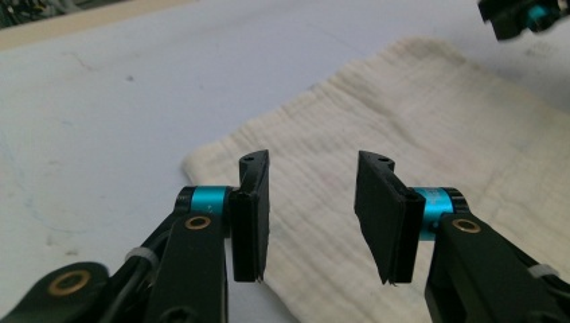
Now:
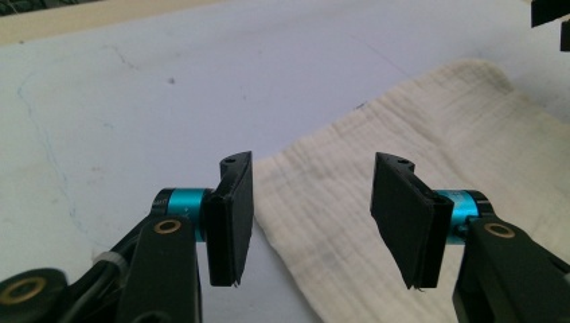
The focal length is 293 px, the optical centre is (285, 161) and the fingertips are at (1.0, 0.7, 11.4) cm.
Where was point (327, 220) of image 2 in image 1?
[274, 193]
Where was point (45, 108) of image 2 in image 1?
[2, 112]
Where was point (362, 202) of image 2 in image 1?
[311, 175]
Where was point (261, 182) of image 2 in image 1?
[206, 164]
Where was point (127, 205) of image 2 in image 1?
[84, 193]
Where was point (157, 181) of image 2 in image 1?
[115, 169]
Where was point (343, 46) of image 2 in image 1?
[295, 35]
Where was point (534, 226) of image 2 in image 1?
[489, 179]
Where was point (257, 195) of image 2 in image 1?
[202, 176]
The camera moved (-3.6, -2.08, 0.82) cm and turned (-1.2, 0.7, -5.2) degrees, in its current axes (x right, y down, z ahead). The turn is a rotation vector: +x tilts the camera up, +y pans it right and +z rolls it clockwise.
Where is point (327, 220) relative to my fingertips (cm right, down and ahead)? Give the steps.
In image 1: (274, 193)
Lens distortion: small
Without the rotation = (274, 193) rotated by (1.2, -0.7, 5.2) degrees = (268, 186)
Shift in x = 268 - 327 = -59 px
Pixels from centre = 268 - 285 = -17 px
Depth = (focal length × move right - pixels from centre × move ahead) / shift = (293 × (-3.6) - (-17) × 0.82) / (-59) = (-1054.8 - (-13.94)) / (-59) = -1040.86 / (-59) = 17.6 cm
Right of the camera = (x - centre x) × depth / focal length = (327 - 285) × 17.6 / 293 = 2.5 cm
Down from the camera = (y - centre y) × depth / focal length = (220 - 161) × 17.6 / 293 = 3.5 cm
Offset = (right, down, depth) - fingertips = (2.5, 3.5, 17.6) - (1.0, 0.7, 11.4) = (1.5, 2.8, 6.2) cm
Between the fingers? no
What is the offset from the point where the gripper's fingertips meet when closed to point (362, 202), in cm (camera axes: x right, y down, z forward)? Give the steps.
In image 1: (311, 175)
Lens distortion: small
Without the rotation = (311, 175) rotated by (1.2, -0.7, 5.2) degrees = (306, 171)
Shift in x = 306 - 362 = -56 px
Pixels from centre = 306 - 285 = 21 px
Depth = (focal length × move right - pixels from centre × move ahead) / shift = (293 × (-3.6) - 21 × 0.82) / (-56) = (-1054.8 - 17.22) / (-56) = -1072.02 / (-56) = 19.1 cm
Right of the camera = (x - centre x) × depth / focal length = (362 - 285) × 19.1 / 293 = 5.0 cm
Down from the camera = (y - centre y) × depth / focal length = (202 - 161) × 19.1 / 293 = 2.7 cm
Offset = (right, down, depth) - fingertips = (5.0, 2.7, 19.1) - (1.0, 0.7, 11.4) = (4.0, 2.0, 7.7) cm
Between the fingers? no
